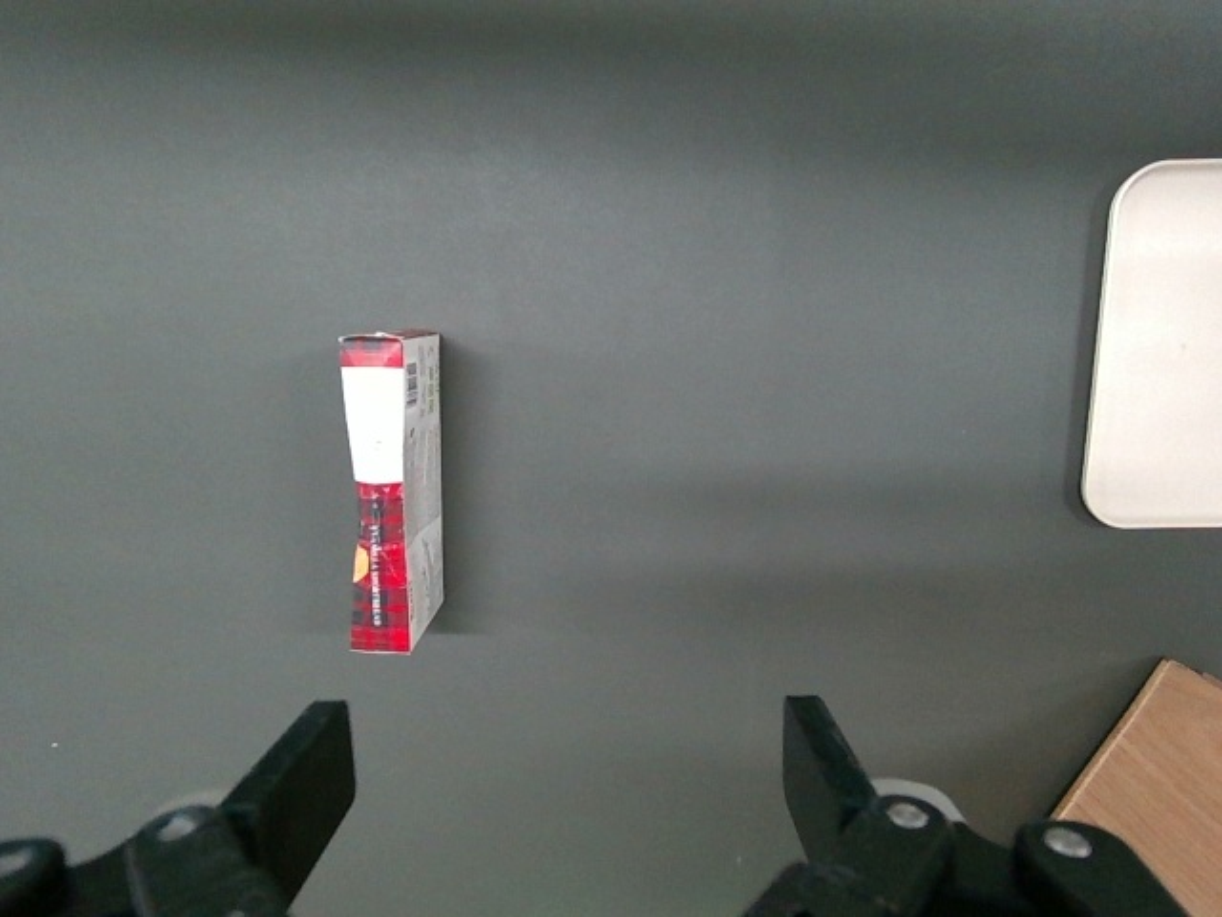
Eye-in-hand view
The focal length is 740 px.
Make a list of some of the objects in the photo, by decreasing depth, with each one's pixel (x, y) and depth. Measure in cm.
brown wooden block: [1156, 782], 55.6 cm
white tray: [1154, 447], 55.2 cm
red white box: [390, 381], 44.1 cm

